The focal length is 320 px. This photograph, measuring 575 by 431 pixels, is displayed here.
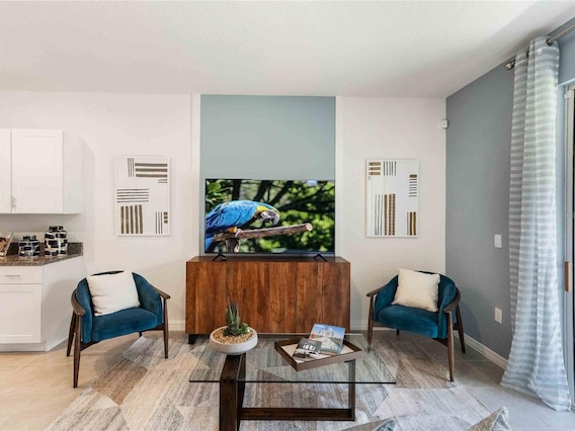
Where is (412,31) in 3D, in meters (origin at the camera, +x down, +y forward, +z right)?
(-1.31, 2.32, 0.89)

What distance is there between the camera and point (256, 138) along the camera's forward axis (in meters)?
3.53

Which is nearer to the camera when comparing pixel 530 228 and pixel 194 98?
pixel 530 228

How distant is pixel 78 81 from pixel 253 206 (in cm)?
213

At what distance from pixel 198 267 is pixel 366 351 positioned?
66.3 inches

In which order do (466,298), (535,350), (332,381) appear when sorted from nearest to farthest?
(332,381), (535,350), (466,298)

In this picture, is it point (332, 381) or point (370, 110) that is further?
point (370, 110)

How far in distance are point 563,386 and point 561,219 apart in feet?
3.71

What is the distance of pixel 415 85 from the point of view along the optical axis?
3.29 meters

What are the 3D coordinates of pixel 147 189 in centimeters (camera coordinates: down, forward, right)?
(-28, 343, -154)

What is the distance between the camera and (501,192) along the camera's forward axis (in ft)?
9.31

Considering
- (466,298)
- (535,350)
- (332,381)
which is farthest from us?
(466,298)

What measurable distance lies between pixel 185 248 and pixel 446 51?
306 cm

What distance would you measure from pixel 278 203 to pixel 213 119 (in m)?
1.19

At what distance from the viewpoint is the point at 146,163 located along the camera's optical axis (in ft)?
11.2

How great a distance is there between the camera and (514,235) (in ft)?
8.29

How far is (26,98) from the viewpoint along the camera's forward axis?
3314mm

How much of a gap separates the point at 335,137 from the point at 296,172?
0.60m

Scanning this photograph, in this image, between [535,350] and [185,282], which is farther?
[185,282]

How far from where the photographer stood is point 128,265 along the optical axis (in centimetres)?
345

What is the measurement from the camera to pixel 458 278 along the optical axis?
3465 millimetres

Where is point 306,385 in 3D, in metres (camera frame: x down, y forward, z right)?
(1.29, 2.41, 0.14)

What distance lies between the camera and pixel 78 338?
2327mm
